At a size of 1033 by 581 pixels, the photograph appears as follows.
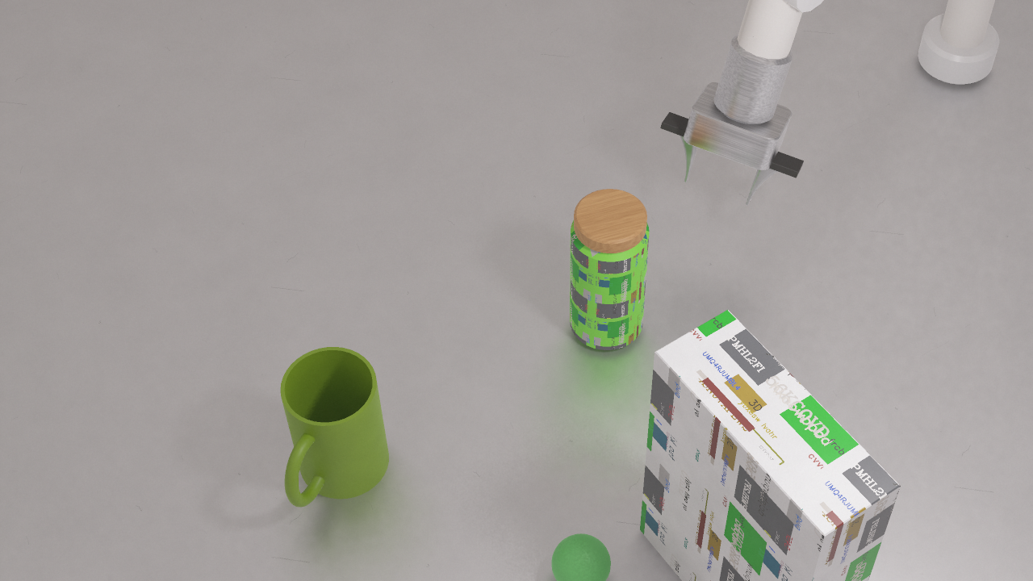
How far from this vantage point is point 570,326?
1.233 meters

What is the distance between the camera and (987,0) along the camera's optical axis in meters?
1.345

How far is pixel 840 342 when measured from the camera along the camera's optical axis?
1.226 meters

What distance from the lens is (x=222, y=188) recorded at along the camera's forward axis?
4.423 feet

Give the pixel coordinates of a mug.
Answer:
[335, 445]

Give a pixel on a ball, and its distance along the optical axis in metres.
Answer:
(581, 559), 1.062 metres

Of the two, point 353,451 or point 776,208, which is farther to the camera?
point 776,208

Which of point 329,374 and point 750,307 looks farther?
point 750,307

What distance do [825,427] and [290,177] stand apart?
0.623 meters

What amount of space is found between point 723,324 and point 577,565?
220 millimetres

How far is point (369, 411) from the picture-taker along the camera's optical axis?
108.2 cm

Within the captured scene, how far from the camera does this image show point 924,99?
139.8 centimetres

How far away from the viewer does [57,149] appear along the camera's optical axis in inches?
54.45

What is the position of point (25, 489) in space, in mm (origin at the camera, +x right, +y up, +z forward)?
(-378, -153, 1157)

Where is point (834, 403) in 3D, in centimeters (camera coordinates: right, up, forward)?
(25.1, -9.0, 118.9)

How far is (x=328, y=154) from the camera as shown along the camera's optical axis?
1.371 metres

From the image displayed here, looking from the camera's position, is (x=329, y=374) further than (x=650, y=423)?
Yes

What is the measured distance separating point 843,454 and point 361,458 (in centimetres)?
38.0

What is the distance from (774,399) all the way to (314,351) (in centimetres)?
36.0
